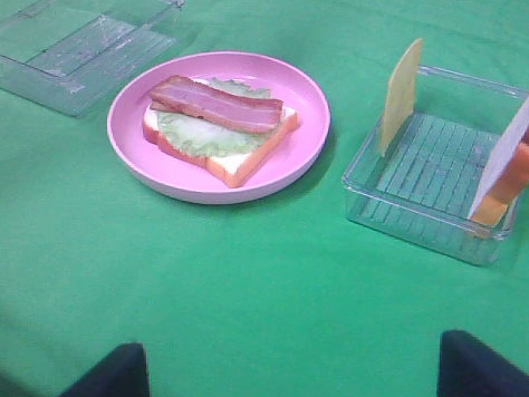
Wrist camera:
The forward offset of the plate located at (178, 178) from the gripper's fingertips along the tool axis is thirty-eight centimetres.
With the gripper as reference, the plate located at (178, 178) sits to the left.
